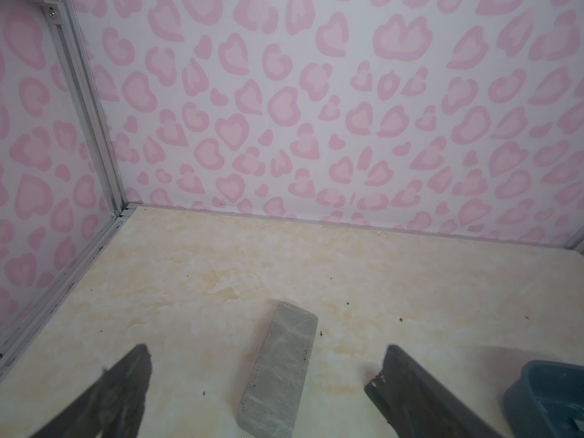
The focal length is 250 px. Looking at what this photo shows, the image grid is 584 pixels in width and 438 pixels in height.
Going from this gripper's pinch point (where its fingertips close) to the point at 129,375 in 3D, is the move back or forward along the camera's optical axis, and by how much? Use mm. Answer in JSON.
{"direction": "back", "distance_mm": 19}

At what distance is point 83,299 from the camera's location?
372mm

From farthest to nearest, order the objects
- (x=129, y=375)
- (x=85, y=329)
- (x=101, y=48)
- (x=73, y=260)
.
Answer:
(x=73, y=260), (x=101, y=48), (x=85, y=329), (x=129, y=375)

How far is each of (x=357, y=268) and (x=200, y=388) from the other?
0.354 m

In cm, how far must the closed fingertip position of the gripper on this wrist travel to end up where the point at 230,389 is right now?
28.7

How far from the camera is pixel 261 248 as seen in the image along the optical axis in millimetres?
533

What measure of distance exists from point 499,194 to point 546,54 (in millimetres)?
272

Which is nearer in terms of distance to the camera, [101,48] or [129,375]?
[129,375]

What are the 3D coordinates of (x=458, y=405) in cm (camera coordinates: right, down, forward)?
(4.3, 4.5, 7.0)

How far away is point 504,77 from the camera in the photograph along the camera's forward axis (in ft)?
1.675

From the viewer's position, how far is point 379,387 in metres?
0.357

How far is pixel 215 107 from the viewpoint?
500 millimetres

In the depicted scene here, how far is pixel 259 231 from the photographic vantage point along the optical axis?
57.4 cm

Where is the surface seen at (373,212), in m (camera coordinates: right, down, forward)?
(0.206, -0.015, 0.662)

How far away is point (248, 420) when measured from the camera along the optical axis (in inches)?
10.74

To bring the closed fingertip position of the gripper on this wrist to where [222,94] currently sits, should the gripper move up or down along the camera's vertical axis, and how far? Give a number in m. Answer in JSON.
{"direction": "up", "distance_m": 0.290}

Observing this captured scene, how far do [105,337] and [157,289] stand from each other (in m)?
0.097

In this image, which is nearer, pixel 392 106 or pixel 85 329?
pixel 85 329

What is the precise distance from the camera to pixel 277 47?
45.5 cm

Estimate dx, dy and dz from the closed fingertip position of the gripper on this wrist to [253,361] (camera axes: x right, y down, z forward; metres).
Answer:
(-0.046, 0.143, 0.259)

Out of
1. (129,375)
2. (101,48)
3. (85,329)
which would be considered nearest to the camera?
(129,375)

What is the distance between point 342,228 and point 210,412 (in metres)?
0.451

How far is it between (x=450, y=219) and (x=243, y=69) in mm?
610

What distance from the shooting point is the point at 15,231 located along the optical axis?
354 millimetres

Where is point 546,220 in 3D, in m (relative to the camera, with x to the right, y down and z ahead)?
(0.632, 0.003, 0.695)

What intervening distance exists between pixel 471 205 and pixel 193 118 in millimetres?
694

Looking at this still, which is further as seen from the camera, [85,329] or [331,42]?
[331,42]
